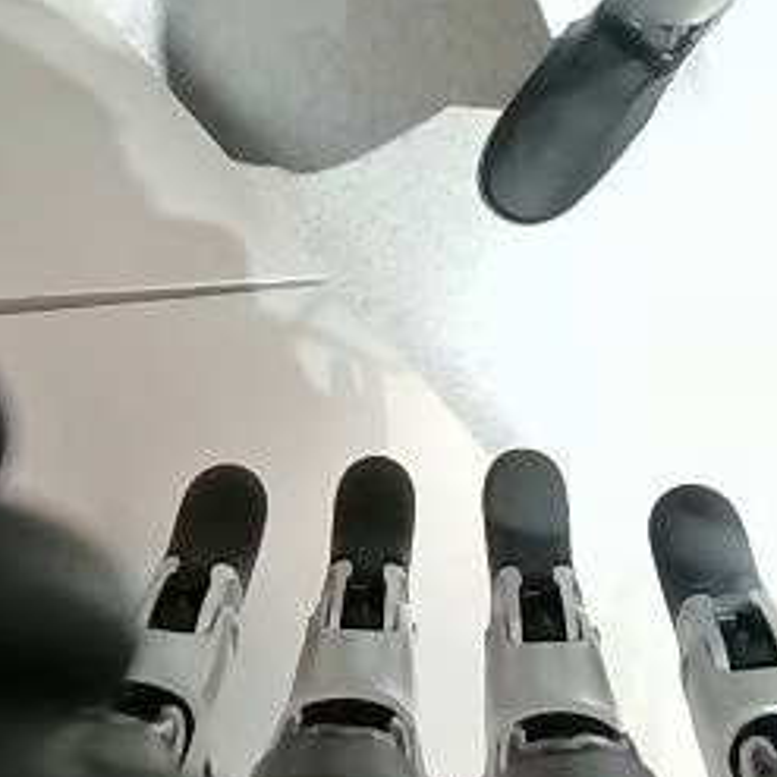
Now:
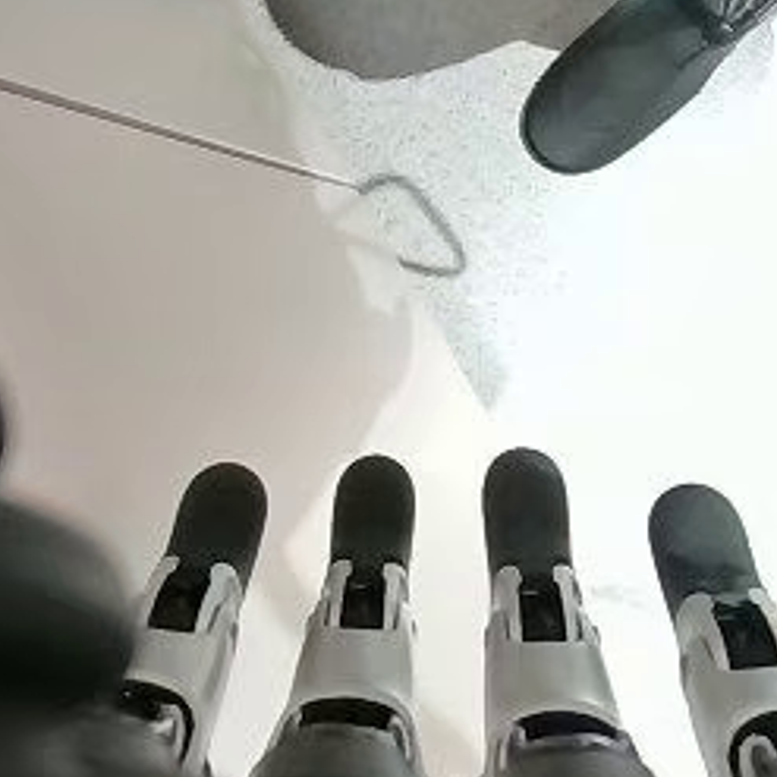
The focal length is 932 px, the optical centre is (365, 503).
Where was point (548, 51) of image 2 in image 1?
[490, 111]
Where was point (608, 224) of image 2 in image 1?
[582, 264]
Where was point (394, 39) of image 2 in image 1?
[337, 126]
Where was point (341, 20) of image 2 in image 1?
[280, 118]
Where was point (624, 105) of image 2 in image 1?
[579, 148]
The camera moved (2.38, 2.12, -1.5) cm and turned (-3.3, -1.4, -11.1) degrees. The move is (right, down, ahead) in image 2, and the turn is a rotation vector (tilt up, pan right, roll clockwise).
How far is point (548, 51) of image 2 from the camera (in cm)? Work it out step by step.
Match in image 1: (490, 111)
Lens distortion: small
Corrected for the turn = (490, 111) rotated by (3.3, 1.4, 11.1) degrees = (597, 80)
Parallax in x = 597 - 548 = 49 px
Pixels from centre = 597 - 365 = 232 px
Depth = (focal length * move right - pixels from centre * move ahead) / parallax = (932 * 2.38 - 232 * (-1.5)) / 49 = (2218.16 - (-348)) / 49 = 2566.16 / 49 = 52.4 cm
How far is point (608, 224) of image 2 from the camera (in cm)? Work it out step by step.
Match in image 1: (582, 264)
Lens distortion: small
Corrected for the turn = (582, 264) rotated by (3.3, 1.4, 11.1) degrees = (658, 254)
Parallax in x = 658 - 608 = 50 px
Pixels from centre = 658 - 365 = 293 px
Depth = (focal length * move right - pixels from centre * move ahead) / parallax = (932 * 2.38 - 293 * (-1.5)) / 50 = (2218.16 - (-439.5)) / 50 = 2657.66 / 50 = 53.2 cm
